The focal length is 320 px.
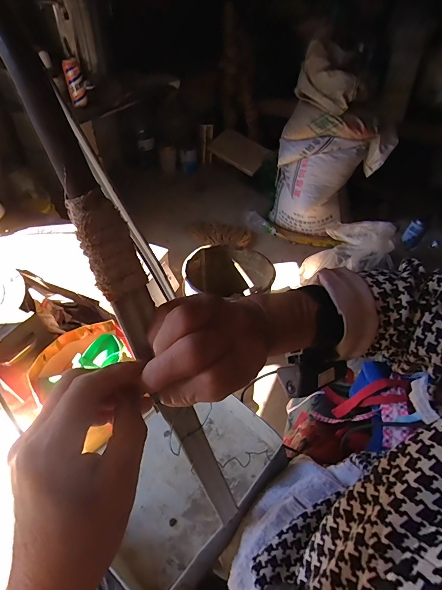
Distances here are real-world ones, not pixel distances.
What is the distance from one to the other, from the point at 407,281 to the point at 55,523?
318 mm

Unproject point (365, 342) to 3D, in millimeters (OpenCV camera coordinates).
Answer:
(136, 44, 302)

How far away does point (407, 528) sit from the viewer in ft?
0.664

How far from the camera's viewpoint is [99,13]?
1.419 metres

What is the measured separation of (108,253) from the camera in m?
0.178

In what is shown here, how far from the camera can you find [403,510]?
0.680 feet

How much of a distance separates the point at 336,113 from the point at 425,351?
1627 mm

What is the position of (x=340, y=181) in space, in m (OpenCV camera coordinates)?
(0.627, -0.598, 1.694)

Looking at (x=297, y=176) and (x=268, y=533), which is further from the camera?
(x=297, y=176)

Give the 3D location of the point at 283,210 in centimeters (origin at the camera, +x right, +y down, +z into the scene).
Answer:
(37.5, -50.7, 192.2)

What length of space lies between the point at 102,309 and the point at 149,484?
693 mm

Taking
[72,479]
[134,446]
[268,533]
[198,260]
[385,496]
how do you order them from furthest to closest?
[198,260] → [268,533] → [385,496] → [134,446] → [72,479]

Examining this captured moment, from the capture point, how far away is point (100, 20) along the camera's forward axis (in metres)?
1.440

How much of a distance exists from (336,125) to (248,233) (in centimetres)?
70.3

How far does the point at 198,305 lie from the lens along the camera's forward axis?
0.632 feet

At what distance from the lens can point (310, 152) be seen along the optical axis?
161.7 cm

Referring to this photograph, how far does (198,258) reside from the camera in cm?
119.5

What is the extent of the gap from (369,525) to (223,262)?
1.082 m

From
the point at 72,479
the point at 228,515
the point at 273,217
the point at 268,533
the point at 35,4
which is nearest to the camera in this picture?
the point at 72,479

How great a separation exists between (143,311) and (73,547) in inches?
4.92

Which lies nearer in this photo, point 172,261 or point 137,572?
point 137,572

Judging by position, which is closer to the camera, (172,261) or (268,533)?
(268,533)

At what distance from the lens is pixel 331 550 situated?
9.72 inches
